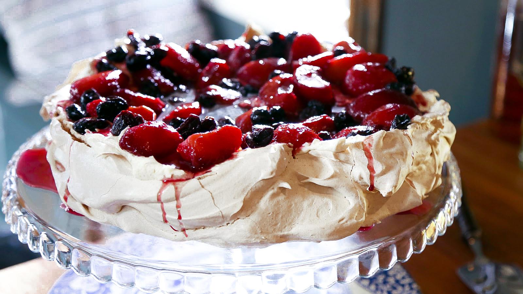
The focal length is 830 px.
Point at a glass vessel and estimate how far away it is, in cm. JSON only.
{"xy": [211, 260], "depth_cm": 53.1}
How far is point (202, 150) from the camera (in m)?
0.526
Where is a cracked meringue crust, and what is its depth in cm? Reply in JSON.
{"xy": [251, 182], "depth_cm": 52.3}
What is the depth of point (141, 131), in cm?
53.8
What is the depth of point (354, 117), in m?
0.616
